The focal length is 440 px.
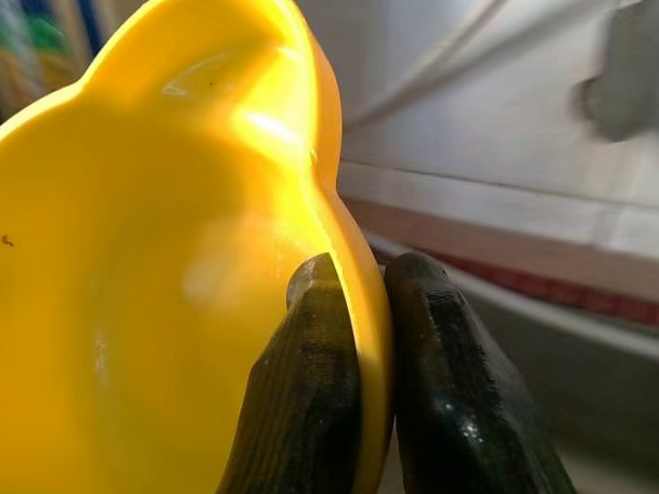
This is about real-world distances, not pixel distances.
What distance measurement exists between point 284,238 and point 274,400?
0.222 feet

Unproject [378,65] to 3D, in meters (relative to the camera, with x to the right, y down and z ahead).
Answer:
(0.039, -0.146, 0.348)

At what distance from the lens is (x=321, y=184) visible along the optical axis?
0.230ft

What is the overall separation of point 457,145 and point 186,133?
0.281m

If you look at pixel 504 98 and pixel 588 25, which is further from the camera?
pixel 504 98

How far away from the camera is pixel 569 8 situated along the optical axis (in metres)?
0.282

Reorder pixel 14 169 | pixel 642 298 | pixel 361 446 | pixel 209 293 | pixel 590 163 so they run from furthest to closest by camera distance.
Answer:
pixel 590 163
pixel 642 298
pixel 209 293
pixel 14 169
pixel 361 446

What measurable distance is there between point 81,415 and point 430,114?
315mm

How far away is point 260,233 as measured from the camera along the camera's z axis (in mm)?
124

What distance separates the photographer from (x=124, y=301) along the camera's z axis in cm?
13.3

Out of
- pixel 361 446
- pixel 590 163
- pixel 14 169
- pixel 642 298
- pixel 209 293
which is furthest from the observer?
pixel 590 163

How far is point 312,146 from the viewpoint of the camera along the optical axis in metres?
0.071

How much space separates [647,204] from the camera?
319 millimetres

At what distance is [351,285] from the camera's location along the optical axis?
6.4 cm

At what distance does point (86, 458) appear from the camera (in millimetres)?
123

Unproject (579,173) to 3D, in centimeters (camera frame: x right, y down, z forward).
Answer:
(18.9, -5.6, 32.9)

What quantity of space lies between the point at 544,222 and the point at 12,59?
398 millimetres

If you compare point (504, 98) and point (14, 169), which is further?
point (504, 98)

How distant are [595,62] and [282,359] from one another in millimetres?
325

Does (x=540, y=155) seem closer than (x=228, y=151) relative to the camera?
No

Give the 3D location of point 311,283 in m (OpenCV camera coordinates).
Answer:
(-0.003, 0.006, 0.072)

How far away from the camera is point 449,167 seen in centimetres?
36.7

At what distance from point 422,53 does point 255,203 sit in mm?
264
